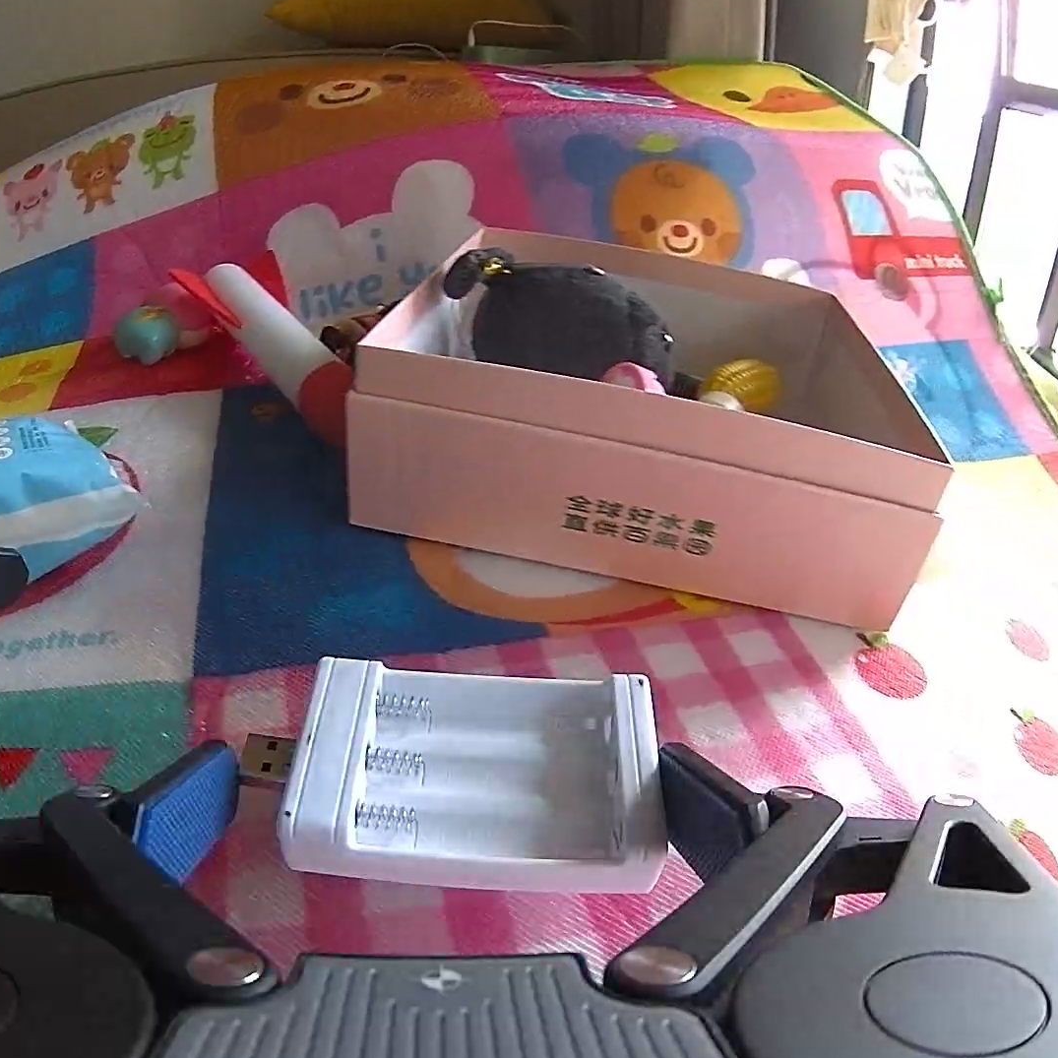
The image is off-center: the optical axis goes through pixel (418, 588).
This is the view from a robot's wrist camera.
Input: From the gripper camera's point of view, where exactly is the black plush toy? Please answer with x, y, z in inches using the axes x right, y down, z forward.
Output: [2.1, -4.2, 11.4]
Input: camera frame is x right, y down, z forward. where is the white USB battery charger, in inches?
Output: [0.3, 1.4, 4.9]
